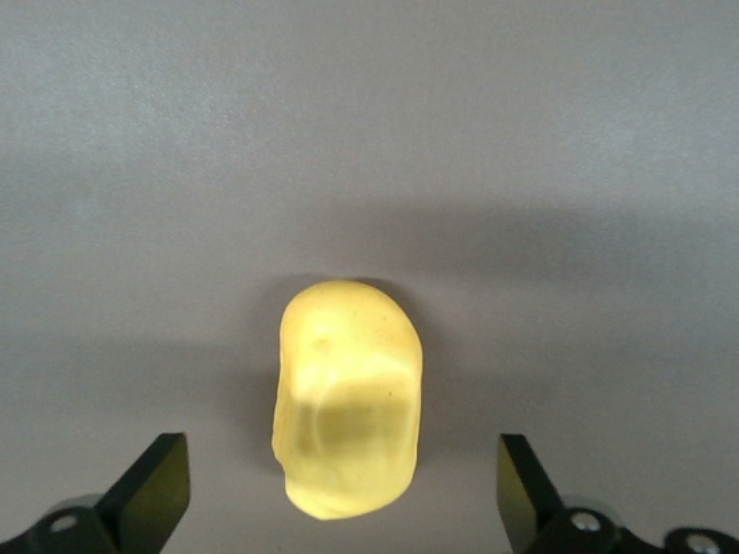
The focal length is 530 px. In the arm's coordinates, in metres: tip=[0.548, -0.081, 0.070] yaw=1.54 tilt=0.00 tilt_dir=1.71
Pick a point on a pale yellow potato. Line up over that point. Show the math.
Pale yellow potato: pixel (350, 379)
Spot straight below the gripper: (346, 448)
Offset right in the picture: about 0.001 m
Offset up in the picture: about 0.024 m
Picture right, in the arm's axes = (cos(yaw), sin(yaw)) = (cos(1.54), sin(1.54)) = (0.031, 1.000)
Picture up, in the arm's axes = (-sin(yaw), cos(yaw)) = (-1.000, 0.031)
Move = offset right * picture right + offset up * picture up = 0.001 * (0.031, 1.000) + 0.024 * (-1.000, 0.031) = (-0.024, 0.002) m
Goal = tip + move = (0.548, -0.081) + (-0.024, 0.002) = (0.524, -0.079) m
Length of the move = sqrt((-0.024)^2 + 0.002^2) = 0.024 m
Lined up before moving (within 0.02 m)? 0.024 >= 0.02, so no
